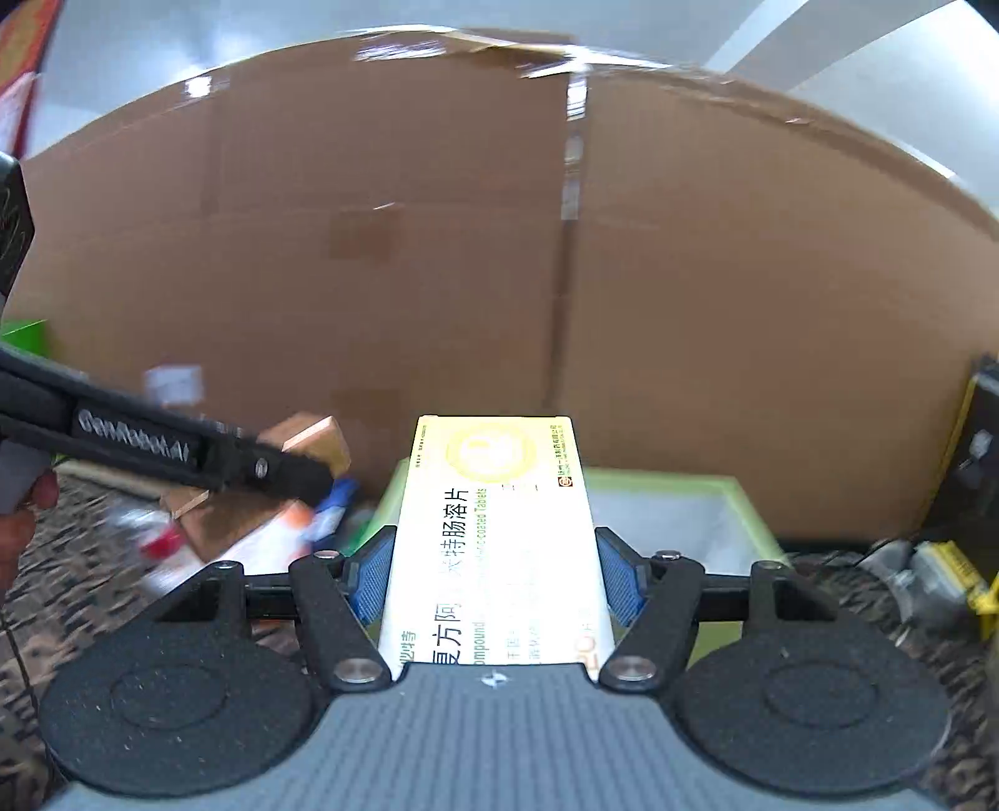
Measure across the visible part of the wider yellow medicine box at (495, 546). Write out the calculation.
Physical span ≈ 4.8 cm
Edge pixels: (394, 545), (596, 547)
Apparent span = sqrt((596 - 394)^2 + (547 - 545)^2) = 202 px
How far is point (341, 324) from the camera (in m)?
0.40
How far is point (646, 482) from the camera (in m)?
0.38
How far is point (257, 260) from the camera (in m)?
0.38
